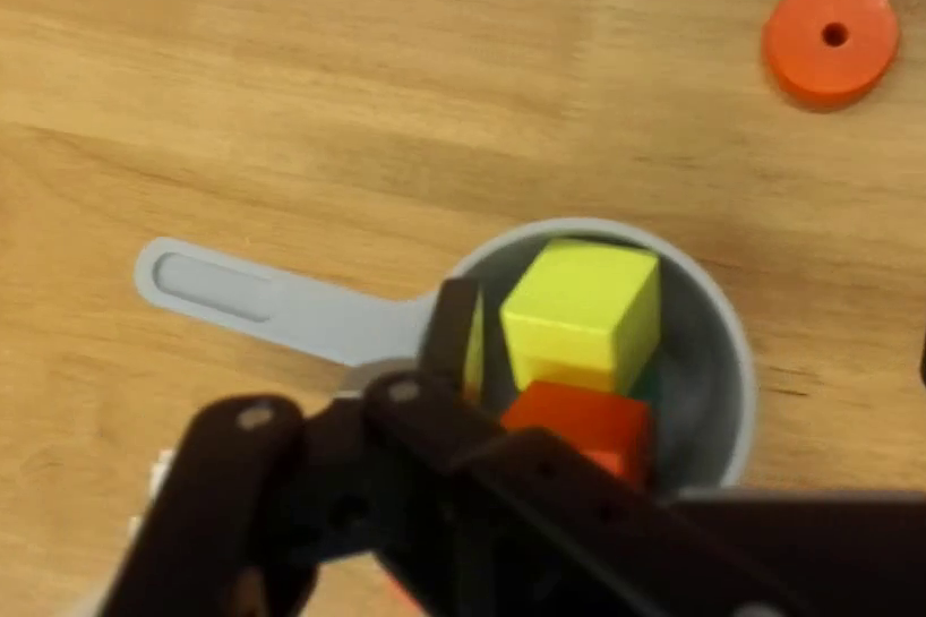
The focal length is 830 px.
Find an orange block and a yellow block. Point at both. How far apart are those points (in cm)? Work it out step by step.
Orange block: pixel (580, 411), depth ~ 21.0 cm
Yellow block: pixel (575, 300), depth ~ 20.1 cm
Offset across the image ~ 2.9 cm
Depth offset = 21.0 - 20.1 = 0.9 cm
Straight-line distance = sqrt(offset across the image**2 + depth offset**2) = sqrt(2.9**2 + 0.9**2) = 3.0 cm
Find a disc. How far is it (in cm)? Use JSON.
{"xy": [830, 42], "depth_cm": 24.7}
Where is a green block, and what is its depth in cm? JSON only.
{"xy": [650, 385], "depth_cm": 23.1}
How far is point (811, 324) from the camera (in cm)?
25.0
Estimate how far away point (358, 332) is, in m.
0.214
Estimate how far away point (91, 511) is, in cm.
29.1
